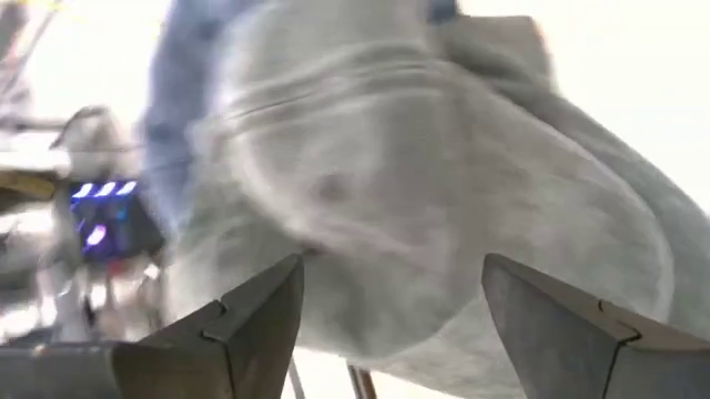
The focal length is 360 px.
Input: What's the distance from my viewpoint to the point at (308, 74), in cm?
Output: around 12.8 cm
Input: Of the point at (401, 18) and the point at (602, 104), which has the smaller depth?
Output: the point at (401, 18)
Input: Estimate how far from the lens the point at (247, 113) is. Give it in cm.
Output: around 12.8 cm
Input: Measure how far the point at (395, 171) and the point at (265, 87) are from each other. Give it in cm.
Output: around 5.5 cm
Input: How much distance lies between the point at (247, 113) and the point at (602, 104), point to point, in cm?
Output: around 16.8 cm
